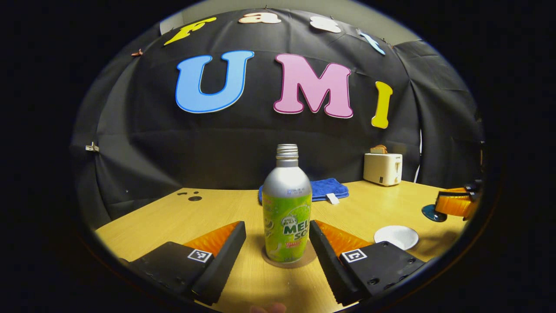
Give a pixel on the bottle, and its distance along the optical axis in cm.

(x=287, y=208), 14.5 cm

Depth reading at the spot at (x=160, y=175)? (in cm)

45.8 cm

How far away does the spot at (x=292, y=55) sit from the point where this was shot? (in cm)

40.7 cm

